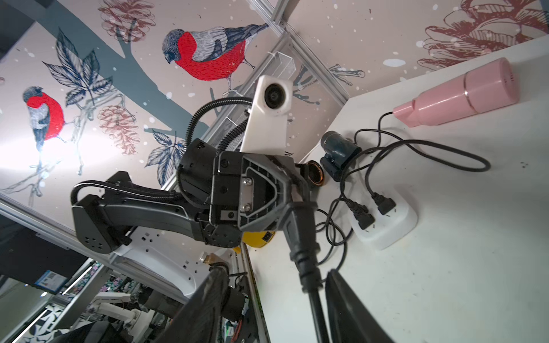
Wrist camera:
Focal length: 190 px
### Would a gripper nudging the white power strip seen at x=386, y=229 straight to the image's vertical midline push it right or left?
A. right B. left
B

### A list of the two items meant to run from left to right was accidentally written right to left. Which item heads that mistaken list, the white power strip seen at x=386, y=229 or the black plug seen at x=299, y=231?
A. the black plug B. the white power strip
B

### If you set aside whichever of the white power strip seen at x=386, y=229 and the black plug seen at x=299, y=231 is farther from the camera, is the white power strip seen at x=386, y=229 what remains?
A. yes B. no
B

